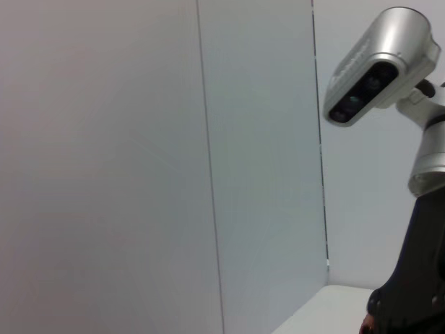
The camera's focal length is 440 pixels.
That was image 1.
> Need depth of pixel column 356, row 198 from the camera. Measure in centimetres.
That's 91.6 centimeters.
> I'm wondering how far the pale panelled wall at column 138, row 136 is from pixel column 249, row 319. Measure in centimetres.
Roughly 36.0 centimeters in a straight line.
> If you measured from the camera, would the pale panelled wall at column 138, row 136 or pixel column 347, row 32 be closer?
the pale panelled wall at column 138, row 136
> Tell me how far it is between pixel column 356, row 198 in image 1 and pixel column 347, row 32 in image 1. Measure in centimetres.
They're about 33.4 centimeters apart.
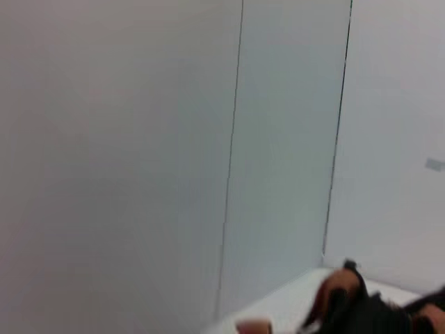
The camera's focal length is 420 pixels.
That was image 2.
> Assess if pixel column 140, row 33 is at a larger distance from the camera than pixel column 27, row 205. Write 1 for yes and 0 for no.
1
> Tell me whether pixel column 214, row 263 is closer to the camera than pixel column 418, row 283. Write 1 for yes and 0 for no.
1
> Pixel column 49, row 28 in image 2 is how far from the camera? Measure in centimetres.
I'd say 38.2 centimeters.
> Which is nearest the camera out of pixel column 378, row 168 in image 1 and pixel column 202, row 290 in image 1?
That would be pixel column 202, row 290 in image 1.
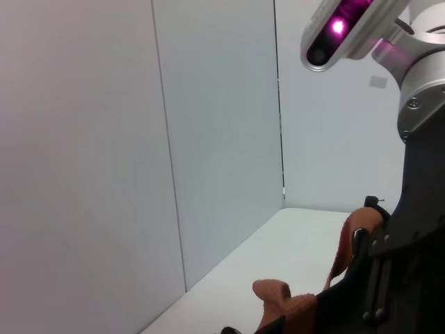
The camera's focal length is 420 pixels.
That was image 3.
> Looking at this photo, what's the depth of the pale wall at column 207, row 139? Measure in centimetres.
Estimated at 65.9 centimeters.
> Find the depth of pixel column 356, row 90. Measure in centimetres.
Depth: 83.4 centimeters.
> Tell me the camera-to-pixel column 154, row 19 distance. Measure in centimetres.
I'd say 53.4 centimeters.
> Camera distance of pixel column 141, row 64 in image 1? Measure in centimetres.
Maybe 50.6 centimeters.
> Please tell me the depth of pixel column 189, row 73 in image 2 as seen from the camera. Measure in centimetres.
Roughly 53.3 centimeters from the viewpoint.
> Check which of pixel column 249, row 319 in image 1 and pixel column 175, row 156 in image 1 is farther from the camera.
Pixel column 249, row 319 in image 1 is further away.
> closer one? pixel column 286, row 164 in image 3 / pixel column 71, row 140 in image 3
Pretty sure it's pixel column 71, row 140 in image 3.
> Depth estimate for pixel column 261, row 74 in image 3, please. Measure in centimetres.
Depth: 82.0 centimeters.
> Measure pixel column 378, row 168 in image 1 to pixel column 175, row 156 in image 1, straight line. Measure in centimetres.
About 49.8 centimeters apart.
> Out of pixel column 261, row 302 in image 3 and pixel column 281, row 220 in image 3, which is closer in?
That would be pixel column 261, row 302 in image 3.
